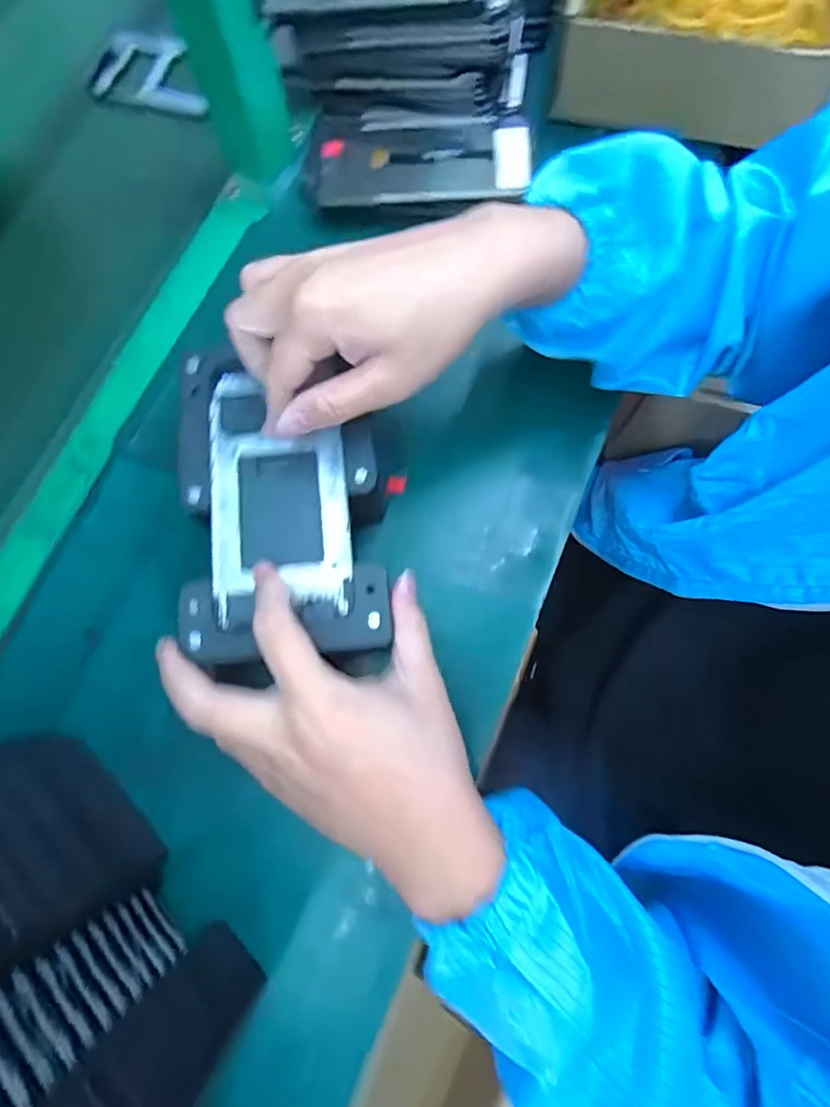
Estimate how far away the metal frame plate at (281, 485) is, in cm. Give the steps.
Endpoints: (236, 372), (247, 622)
Actual span ≈ 14.3 cm
Span in the image = √((247 − 236)² + (622 − 372)²) = 250 px
Focal length ≈ 550 px
Distance from the camera = focal length × actual span / span in the image = 550 × 14.3 / 250 = 31.5 cm
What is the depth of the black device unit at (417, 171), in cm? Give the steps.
Endpoints: (316, 179), (532, 159)
Actual span ≈ 16.1 cm
Span in the image = √((532 − 316)² + (179 − 159)²) = 217 px
Distance from the camera = focal length × actual span / span in the image = 550 × 16.1 / 217 = 40.8 cm
